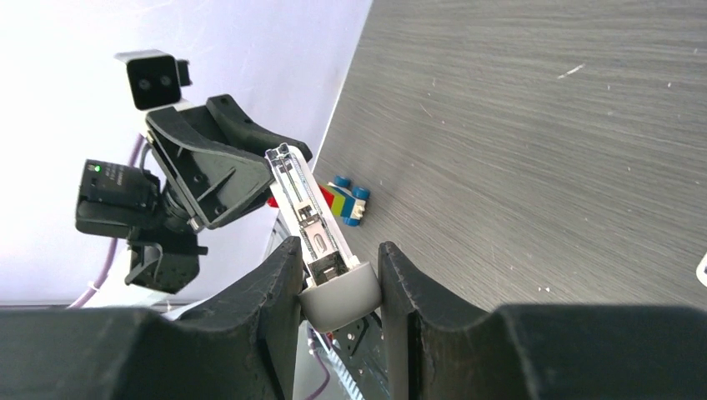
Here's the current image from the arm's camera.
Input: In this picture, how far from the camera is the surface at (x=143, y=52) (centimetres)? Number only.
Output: 29.6
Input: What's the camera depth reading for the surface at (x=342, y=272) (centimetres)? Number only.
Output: 13.2
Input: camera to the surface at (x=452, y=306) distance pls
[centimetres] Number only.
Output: 7.8
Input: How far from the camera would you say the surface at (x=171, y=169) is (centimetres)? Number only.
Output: 28.2
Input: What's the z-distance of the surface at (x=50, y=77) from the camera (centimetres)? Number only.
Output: 55.6
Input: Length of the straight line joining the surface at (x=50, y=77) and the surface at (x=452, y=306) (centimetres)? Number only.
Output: 71.8
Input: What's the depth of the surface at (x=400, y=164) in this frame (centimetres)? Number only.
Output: 53.8
